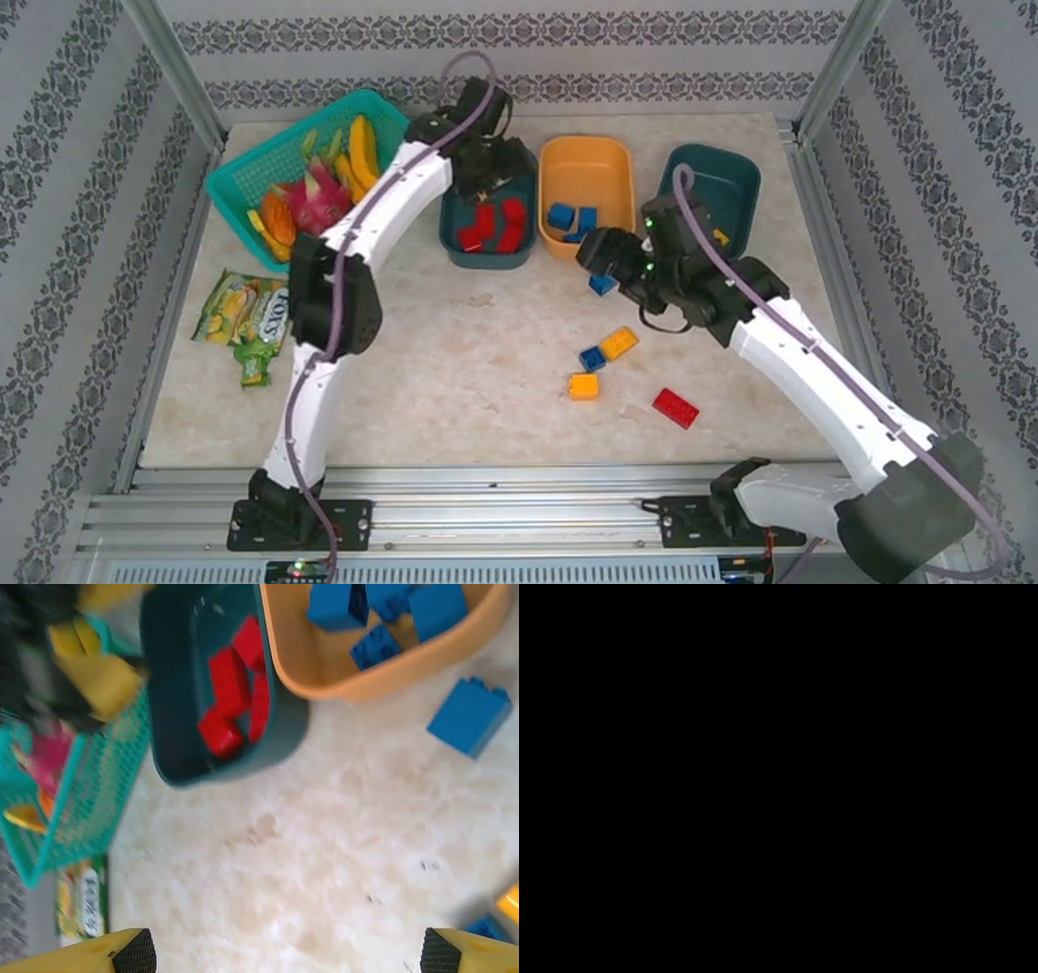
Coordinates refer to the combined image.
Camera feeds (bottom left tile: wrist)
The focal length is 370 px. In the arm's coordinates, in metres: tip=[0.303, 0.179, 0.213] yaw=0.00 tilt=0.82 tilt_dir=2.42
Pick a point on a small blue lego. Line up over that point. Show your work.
Small blue lego: at (487, 928)
Going straight down, the gripper lands at: (471, 870)
Offset right in the image ~ 0.014 m
Offset up in the image ~ -0.033 m
Image right, in the arm's axes = (cos(yaw), sin(yaw)) = (cos(0.00), sin(0.00)) = (1.000, 0.000)
Image up, in the arm's axes = (-sin(yaw), cos(yaw)) = (0.000, 1.000)
Move = offset right * image right + offset up * image up = 0.014 * (1.000, 0.000) + (-0.033) * (0.000, 1.000) = (0.014, -0.033) m
New position = tip + move = (0.303, 0.179) + (0.014, -0.033) = (0.317, 0.146) m
Length of the move = sqrt(0.014**2 + (-0.033)**2) = 0.036 m
Lined up to begin with (within 0.02 m)? 0.036 >= 0.02, so no
